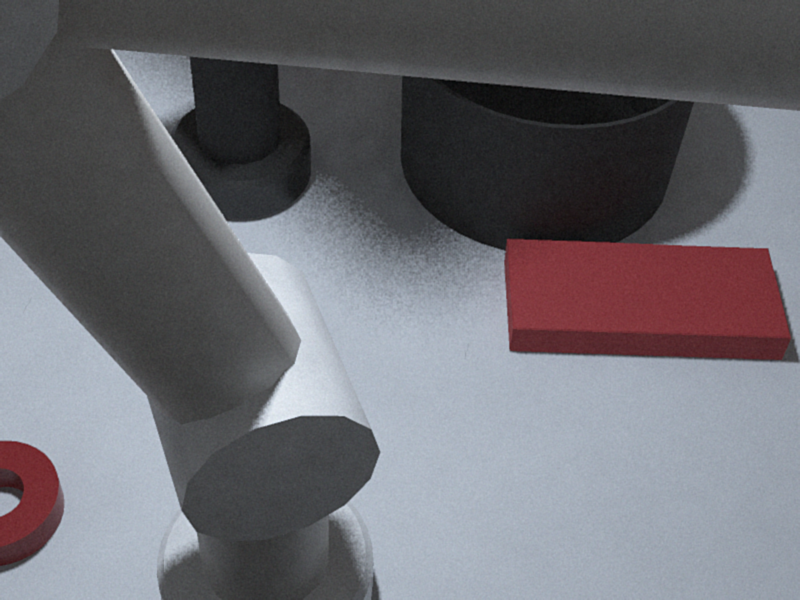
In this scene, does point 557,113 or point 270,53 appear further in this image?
point 557,113

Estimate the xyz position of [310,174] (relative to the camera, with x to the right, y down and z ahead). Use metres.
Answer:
(-0.063, -0.088, 0.875)

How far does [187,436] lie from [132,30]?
0.664 feet

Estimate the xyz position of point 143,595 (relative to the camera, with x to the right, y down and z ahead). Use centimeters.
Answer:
(-13.6, 15.7, 66.4)

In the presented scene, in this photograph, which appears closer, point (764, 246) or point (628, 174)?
point (628, 174)

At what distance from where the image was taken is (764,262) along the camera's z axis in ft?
2.66

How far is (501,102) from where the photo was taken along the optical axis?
93.7 centimetres

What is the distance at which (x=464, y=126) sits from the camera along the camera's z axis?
77.8cm

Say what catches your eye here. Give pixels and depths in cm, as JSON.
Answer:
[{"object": "box", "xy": [643, 300], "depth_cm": 78.5}]

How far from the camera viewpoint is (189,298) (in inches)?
17.19

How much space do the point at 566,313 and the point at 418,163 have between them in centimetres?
15.2

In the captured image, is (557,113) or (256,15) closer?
(256,15)

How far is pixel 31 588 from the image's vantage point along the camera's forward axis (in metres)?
0.66

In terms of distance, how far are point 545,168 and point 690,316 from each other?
12.9cm

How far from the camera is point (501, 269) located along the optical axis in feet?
2.72

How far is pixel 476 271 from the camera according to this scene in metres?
0.83

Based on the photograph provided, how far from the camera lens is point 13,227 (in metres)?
0.39

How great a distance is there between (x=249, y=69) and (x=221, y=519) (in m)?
0.35
